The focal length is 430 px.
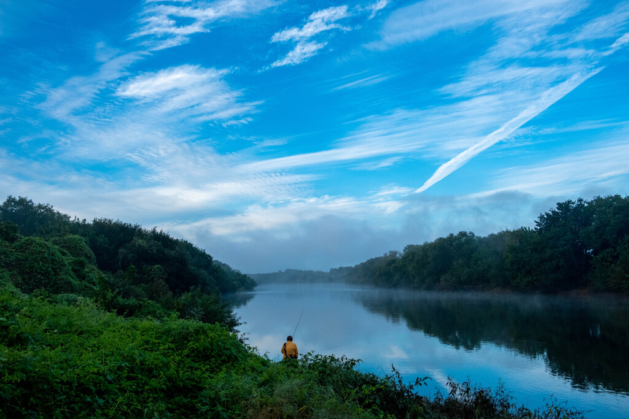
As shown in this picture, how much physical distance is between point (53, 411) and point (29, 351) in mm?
1310

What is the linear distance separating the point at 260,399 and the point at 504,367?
17482 mm

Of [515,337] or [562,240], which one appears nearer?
[515,337]

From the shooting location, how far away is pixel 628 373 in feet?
61.0

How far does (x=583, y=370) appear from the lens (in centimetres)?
1969

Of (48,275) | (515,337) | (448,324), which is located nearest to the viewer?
(48,275)

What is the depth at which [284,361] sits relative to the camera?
10422 millimetres

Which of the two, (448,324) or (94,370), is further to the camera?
(448,324)

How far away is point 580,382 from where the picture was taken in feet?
57.7

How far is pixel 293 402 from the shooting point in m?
6.79

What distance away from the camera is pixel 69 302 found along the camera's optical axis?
1395cm

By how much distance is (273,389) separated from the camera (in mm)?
7367

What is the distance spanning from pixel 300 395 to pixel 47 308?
5.89 metres

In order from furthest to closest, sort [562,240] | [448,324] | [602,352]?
[562,240], [448,324], [602,352]

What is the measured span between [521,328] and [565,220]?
1411 inches

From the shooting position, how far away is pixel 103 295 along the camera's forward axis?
16516 millimetres

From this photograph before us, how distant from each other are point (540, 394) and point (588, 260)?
50916 millimetres

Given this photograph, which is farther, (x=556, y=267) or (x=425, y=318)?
(x=556, y=267)

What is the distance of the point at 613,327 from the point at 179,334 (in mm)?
31568

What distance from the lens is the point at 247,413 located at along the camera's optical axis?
6.62 metres

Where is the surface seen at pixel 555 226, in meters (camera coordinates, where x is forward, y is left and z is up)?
(61.69, -34.39, -2.45)

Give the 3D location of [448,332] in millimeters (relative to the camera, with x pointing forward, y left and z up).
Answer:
(31719, -9844, -9056)

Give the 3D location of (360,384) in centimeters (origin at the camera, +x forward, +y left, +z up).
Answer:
(928, -100, -377)
